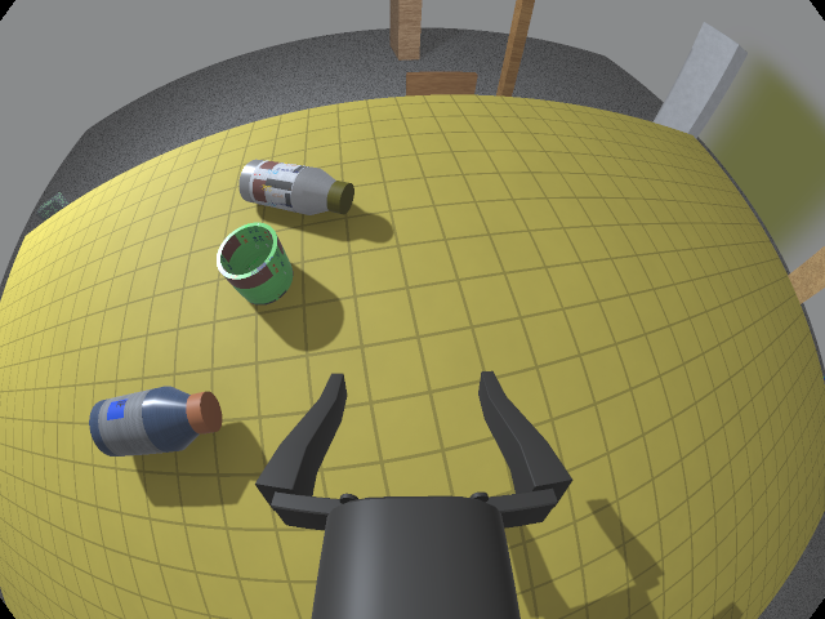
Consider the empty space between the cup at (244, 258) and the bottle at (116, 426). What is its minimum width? Roughly 82 mm.
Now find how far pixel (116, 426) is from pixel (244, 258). Roughly 181 mm.
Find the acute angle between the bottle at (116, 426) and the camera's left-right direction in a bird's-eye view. Roughly 16 deg.
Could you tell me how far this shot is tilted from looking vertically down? Roughly 25 deg.
